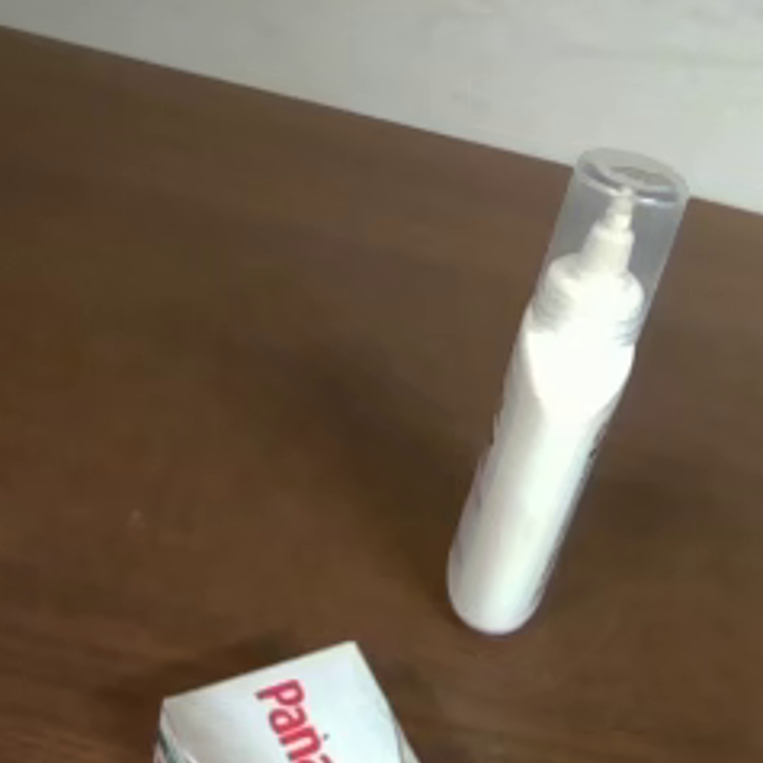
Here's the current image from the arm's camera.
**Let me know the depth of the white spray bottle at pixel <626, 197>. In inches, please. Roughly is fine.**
~10 inches

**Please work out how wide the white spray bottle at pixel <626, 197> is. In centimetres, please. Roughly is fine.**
~3 centimetres

